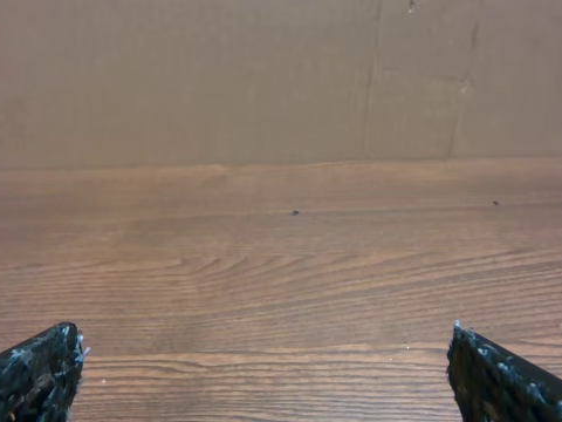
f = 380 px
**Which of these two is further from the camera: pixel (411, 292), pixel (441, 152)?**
Pixel (441, 152).

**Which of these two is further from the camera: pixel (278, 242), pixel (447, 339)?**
Pixel (278, 242).

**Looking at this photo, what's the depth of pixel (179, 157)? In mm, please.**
621 mm.

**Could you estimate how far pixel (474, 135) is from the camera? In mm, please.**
625 mm.

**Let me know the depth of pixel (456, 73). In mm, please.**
576 mm.

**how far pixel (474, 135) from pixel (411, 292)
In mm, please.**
385 mm.

